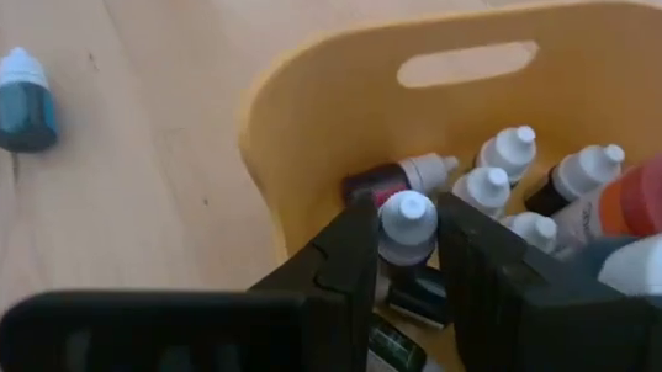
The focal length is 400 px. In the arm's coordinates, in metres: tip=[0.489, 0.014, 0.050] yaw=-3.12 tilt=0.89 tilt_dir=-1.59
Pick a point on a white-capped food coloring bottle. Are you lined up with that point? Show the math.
White-capped food coloring bottle: at (406, 224)
Going straight down, the gripper lands at: (408, 222)
Offset right in the picture ≈ -0.002 m
Offset up in the picture ≈ -0.005 m
Picture right, in the arm's axes = (cos(yaw), sin(yaw)) = (cos(-3.12), sin(-3.12)) = (-1.000, -0.022)
Picture up, in the arm's axes = (-sin(yaw), cos(yaw)) = (0.022, -1.000)
Move = offset right × picture right + offset up × picture up = -0.002 × (-1.000, -0.022) + (-0.005) × (0.022, -1.000) = (0.002, 0.005) m
New position = tip + move = (0.489, 0.014) + (0.002, 0.005) = (0.491, 0.019) m
Distance to move = √(0.002² + 0.005²) = 0.005 m
Lined up (within 0.02 m)? 0.005 < 0.02, so yes
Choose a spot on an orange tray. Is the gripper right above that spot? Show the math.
Orange tray: at (345, 105)
Going straight down, the gripper lands at: (408, 222)
Offset right in the picture ≈ -0.017 m
Offset up in the picture ≈ 0.037 m
Picture right, in the arm's axes = (cos(yaw), sin(yaw)) = (cos(-3.12), sin(-3.12)) = (-1.000, -0.022)
Picture up, in the arm's axes = (-sin(yaw), cos(yaw)) = (0.022, -1.000)
Move = offset right × picture right + offset up × picture up = -0.017 × (-1.000, -0.022) + 0.037 × (0.022, -1.000) = (0.018, -0.037) m
New position = tip + move = (0.489, 0.014) + (0.018, -0.037) = (0.507, -0.023) m
Distance to move = √(0.018² + (-0.037)²) = 0.041 m
Lined up (within 0.02 m)? 0.041 ≥ 0.02, so no
